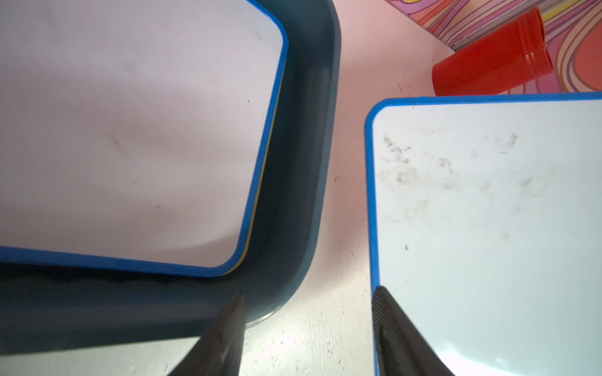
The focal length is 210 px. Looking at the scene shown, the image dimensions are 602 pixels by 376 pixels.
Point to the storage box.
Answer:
(303, 146)

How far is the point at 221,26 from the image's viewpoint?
179mm

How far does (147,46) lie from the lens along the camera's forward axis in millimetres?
152

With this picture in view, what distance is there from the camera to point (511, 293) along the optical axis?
153 millimetres

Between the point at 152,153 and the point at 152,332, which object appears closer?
the point at 152,332

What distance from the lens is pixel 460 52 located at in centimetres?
41.7

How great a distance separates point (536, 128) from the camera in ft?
0.53

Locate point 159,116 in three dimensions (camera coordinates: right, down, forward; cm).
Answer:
(-10.3, -4.7, 15.3)

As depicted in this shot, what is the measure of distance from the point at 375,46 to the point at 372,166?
10.98 inches

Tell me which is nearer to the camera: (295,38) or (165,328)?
(165,328)

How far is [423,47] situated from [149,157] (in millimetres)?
538

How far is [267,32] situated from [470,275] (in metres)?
0.26

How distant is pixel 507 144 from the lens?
159 millimetres

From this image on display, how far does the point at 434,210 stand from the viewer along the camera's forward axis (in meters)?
0.15

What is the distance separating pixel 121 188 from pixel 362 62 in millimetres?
324

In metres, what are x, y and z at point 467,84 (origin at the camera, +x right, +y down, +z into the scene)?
(0.320, -0.181, 0.404)

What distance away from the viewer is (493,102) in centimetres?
16.0
